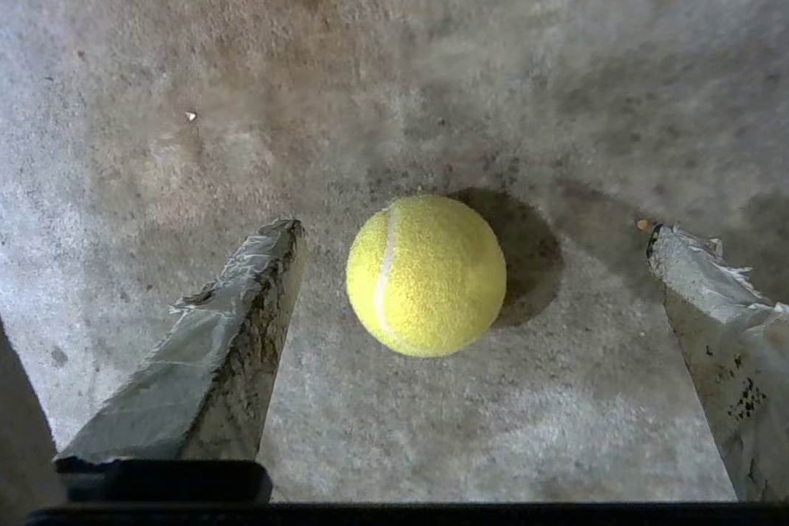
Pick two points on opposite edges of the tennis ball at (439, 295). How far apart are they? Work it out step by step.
Real size ≈ 6.2 cm
Endpoints: (382, 210), (471, 343)
Size in pixels = √((471 - 382)² + (343 - 210)²) = 160 px
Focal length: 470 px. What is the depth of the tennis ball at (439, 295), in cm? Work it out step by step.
Depth = focal length × real size / size in pixels = 470 × 6.2 / 160 = 18.2 cm
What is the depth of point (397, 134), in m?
0.22
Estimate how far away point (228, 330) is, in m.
0.08
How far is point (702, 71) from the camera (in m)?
0.16
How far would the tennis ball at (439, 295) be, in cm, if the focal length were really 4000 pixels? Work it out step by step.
Depth = focal length × real size / size in pixels = 4000 × 6.2 / 160 = 155.0 cm
